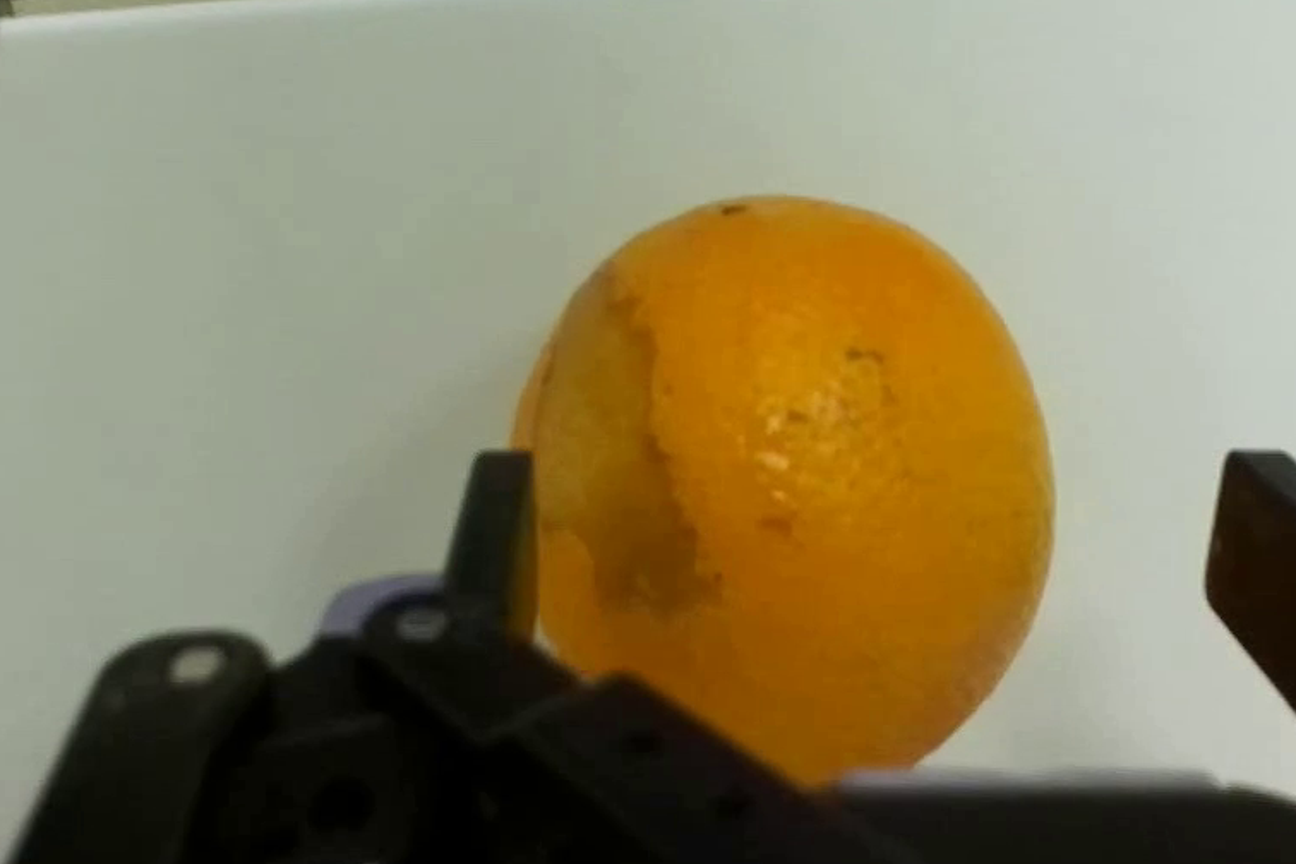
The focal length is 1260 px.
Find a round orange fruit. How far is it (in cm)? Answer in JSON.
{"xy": [779, 417], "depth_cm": 16.1}
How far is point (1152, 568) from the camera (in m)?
0.25
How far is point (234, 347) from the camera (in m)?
0.24
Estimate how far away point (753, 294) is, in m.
0.17
